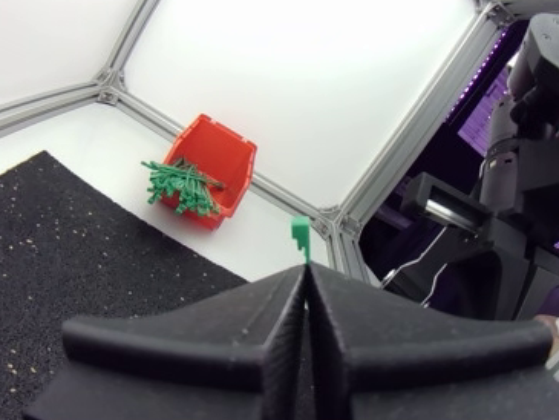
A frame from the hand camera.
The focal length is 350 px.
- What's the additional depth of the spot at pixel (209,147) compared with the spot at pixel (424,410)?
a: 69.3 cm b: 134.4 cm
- a: 69.3 cm
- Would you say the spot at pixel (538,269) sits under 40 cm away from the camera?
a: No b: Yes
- b: Yes
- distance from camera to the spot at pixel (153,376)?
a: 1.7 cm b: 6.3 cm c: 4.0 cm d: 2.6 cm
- c: 4.0 cm
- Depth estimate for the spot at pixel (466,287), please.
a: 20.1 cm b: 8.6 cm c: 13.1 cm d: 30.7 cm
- a: 20.1 cm
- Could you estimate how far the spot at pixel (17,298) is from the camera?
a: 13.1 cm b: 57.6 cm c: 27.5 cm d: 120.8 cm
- c: 27.5 cm
